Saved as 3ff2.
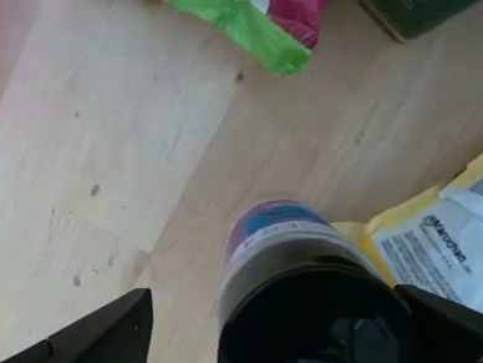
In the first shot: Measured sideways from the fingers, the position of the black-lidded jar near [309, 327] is 0.6 cm right.
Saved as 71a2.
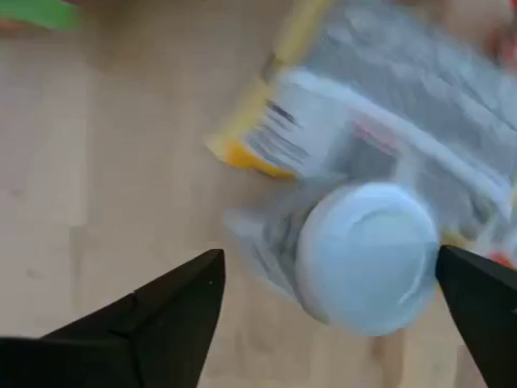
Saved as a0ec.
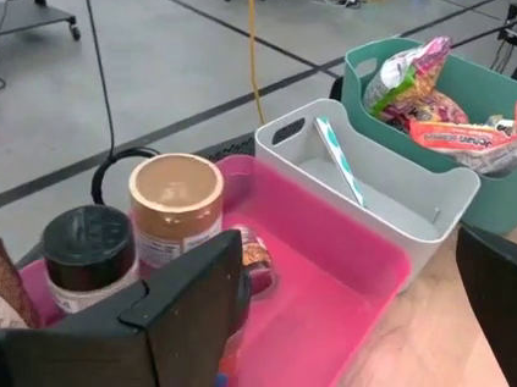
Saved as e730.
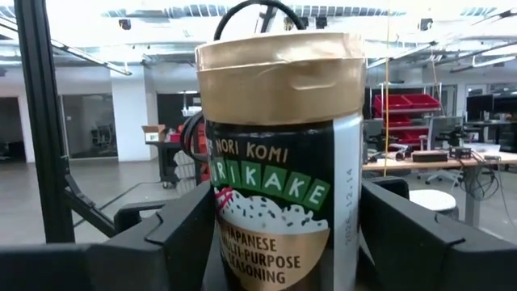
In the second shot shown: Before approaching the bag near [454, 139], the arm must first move 5.8 cm right and 2.8 cm up.
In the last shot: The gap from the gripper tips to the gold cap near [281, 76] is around 5.5 cm.
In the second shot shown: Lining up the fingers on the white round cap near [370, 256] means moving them 1.2 cm right and 0.4 cm up.
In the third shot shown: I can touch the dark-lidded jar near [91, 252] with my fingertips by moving 12.2 cm left, 5.2 cm down and 7.8 cm forward.
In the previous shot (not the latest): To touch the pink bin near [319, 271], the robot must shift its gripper 0.2 cm left, 15.3 cm down and 21.0 cm forward.
